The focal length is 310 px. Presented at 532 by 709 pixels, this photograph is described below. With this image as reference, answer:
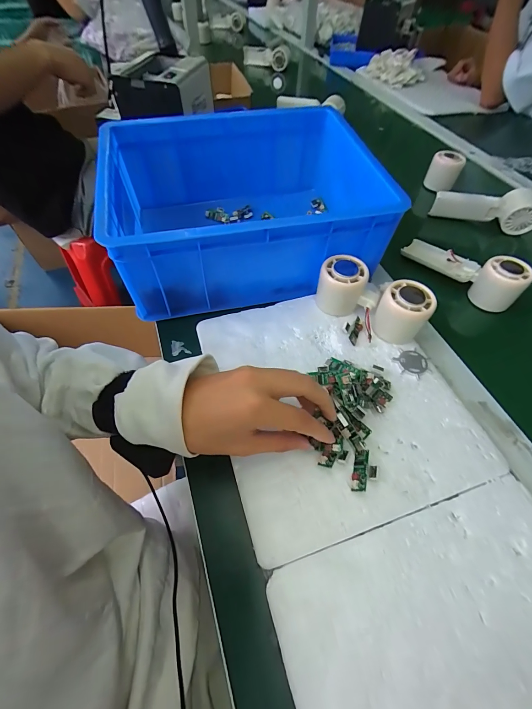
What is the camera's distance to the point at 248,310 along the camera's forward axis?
40.3cm

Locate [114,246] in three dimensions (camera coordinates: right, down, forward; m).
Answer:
(-0.144, -0.103, 0.295)

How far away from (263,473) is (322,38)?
158.8 cm

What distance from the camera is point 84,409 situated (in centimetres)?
27.2

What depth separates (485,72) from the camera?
789 millimetres

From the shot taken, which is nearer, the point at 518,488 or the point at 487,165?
the point at 518,488

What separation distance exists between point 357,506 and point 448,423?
13.1cm

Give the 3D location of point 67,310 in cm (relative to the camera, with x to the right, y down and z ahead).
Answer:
(-59.4, -13.1, 92.6)

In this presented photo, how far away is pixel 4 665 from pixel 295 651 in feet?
0.587

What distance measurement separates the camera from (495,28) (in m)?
0.724

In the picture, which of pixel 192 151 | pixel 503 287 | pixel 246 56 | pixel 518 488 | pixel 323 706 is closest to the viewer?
pixel 323 706

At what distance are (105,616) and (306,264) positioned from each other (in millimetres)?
401

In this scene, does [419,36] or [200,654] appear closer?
[200,654]

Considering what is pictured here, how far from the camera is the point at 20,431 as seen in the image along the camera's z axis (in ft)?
0.662

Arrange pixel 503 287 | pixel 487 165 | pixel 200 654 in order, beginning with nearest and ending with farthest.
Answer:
pixel 200 654 → pixel 503 287 → pixel 487 165

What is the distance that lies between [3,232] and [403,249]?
1.935 m

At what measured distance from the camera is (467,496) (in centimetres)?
27.8

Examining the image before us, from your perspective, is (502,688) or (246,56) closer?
(502,688)

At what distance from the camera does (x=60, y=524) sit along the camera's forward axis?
24.4 centimetres

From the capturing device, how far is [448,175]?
1.950ft

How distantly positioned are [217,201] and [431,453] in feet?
1.636

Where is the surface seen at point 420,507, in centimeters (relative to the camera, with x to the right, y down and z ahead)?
(13.7, 13.5, 27.3)

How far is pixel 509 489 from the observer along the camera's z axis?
28.2cm
